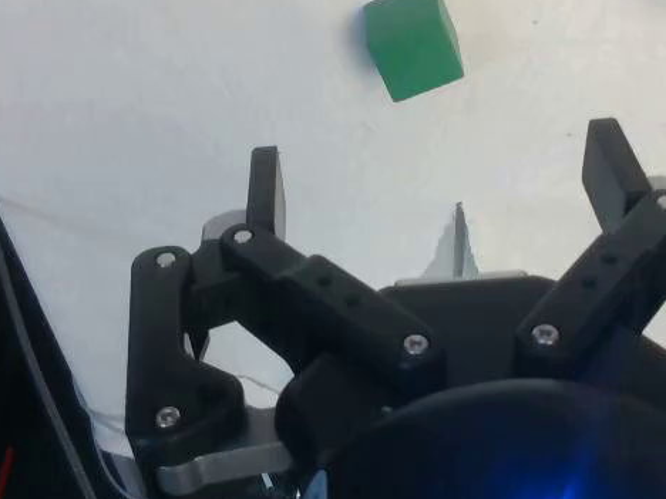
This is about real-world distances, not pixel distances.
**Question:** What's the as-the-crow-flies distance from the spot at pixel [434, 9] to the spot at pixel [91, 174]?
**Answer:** It comes to 12.1 inches.

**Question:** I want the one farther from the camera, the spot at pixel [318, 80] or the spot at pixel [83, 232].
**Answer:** The spot at pixel [83, 232], by depth.

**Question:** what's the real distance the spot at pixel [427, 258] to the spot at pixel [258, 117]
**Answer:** Straight line: 8.0 inches.

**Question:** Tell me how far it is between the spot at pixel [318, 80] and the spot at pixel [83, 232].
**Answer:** I get 10.0 inches.

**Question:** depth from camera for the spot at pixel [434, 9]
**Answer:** The camera is 21.3 inches from the spot at pixel [434, 9].

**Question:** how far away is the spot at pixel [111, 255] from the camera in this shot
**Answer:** Somewhere near 29.7 inches.

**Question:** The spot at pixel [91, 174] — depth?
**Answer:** Approximately 27.2 inches.

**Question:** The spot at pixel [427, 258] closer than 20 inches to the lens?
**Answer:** Nope

